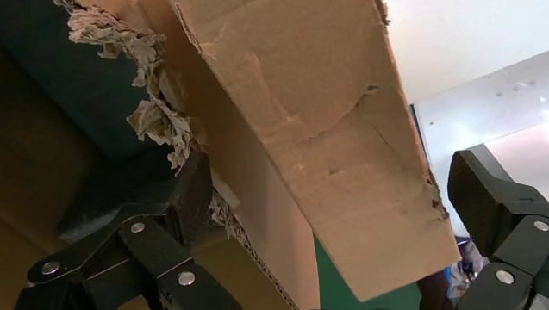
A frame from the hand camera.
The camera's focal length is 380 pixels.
### So which is further, the brown cardboard panel at column 303, row 84 or point column 19, row 30?
[a] point column 19, row 30
[b] the brown cardboard panel at column 303, row 84
[a] point column 19, row 30

### So which is further, point column 471, row 16 or point column 42, row 54?
[a] point column 42, row 54
[b] point column 471, row 16
[a] point column 42, row 54

### So which is further, point column 442, row 34 or point column 538, row 71?
[a] point column 442, row 34
[b] point column 538, row 71
[b] point column 538, row 71

